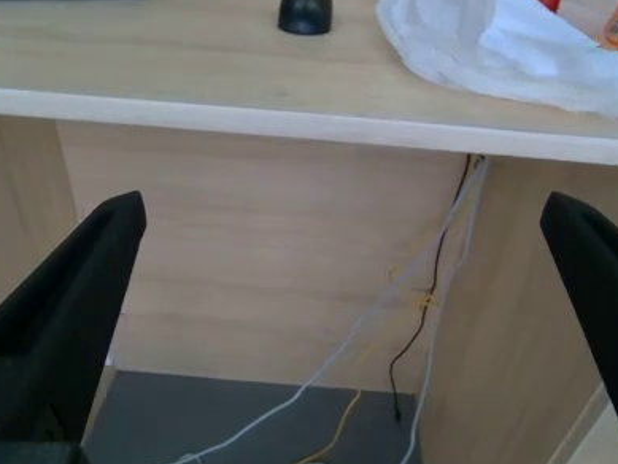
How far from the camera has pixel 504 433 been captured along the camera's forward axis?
0.748 metres

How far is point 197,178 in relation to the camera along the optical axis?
953mm

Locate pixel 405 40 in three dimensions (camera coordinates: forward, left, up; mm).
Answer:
(424, -79, 154)

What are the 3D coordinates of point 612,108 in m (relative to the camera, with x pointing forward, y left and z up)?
(0.312, -0.182, 0.073)

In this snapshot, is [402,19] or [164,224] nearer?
[402,19]

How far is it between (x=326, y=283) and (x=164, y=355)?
0.472 m

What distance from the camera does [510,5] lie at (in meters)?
0.313

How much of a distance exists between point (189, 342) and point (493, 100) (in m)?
1.019

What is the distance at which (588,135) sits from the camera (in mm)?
347

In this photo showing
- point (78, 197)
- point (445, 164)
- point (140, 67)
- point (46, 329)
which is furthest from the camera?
point (78, 197)

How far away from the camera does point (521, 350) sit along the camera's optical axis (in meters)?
0.704

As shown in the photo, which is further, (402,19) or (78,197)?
(78,197)

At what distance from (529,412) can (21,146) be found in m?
0.829

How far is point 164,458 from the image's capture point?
115.1 centimetres

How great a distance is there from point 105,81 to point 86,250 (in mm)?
299

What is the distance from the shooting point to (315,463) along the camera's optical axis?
1.156 meters

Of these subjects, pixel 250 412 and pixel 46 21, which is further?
pixel 250 412

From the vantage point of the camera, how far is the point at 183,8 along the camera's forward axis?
0.533m

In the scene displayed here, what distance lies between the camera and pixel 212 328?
1.203 metres

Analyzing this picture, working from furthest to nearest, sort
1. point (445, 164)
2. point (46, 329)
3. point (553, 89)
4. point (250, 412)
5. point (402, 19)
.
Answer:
point (250, 412) → point (445, 164) → point (402, 19) → point (553, 89) → point (46, 329)

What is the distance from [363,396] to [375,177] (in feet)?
1.958

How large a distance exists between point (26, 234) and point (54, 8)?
0.468m

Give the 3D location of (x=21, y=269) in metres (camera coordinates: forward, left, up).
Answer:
(0.858, 0.466, -0.062)
